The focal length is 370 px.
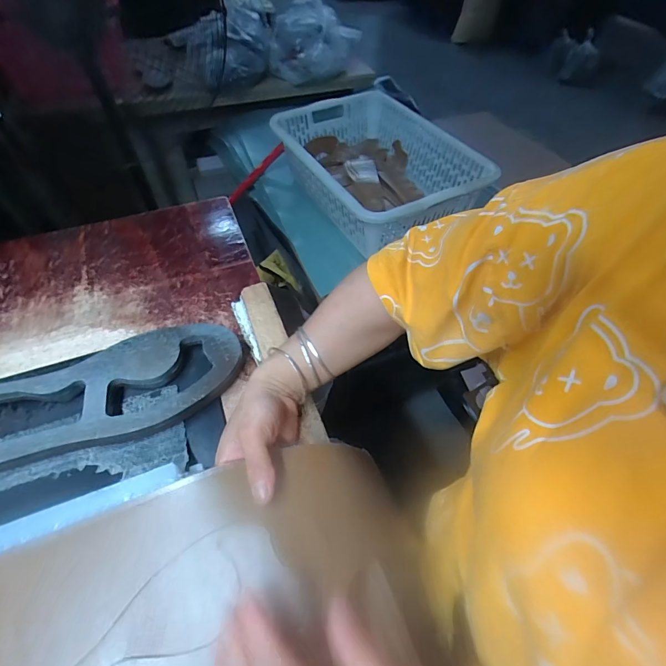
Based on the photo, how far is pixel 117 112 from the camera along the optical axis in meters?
1.102

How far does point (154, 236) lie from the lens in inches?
21.62

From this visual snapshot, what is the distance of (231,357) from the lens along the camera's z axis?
1.302 ft

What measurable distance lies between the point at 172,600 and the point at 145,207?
123.5 cm

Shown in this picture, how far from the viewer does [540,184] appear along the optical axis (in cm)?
24.6

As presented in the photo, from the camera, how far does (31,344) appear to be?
0.434 m

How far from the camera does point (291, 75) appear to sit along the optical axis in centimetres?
133.9

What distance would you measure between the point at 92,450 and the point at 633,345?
1.379 feet

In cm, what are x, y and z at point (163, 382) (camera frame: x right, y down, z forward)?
(-17.7, 5.1, 39.0)

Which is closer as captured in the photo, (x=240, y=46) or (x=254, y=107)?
(x=240, y=46)

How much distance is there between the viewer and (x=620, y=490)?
165 mm

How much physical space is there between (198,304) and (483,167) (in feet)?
2.343

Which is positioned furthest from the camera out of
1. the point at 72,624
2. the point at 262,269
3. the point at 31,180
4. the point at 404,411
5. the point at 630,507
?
the point at 404,411

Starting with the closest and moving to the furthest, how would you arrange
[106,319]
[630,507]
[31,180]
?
[630,507] → [106,319] → [31,180]

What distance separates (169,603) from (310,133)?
1097mm

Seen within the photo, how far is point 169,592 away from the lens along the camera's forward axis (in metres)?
0.255

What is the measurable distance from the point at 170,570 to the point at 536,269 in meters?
0.318

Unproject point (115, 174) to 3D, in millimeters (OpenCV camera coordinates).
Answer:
(-649, -474, 1114)

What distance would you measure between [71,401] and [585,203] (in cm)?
46.5

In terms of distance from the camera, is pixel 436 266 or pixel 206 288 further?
pixel 206 288

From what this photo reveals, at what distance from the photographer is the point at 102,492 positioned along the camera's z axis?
0.967 feet

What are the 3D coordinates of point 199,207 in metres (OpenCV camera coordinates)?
(-0.211, -0.198, 0.590)

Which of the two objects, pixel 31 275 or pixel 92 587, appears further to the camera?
pixel 31 275
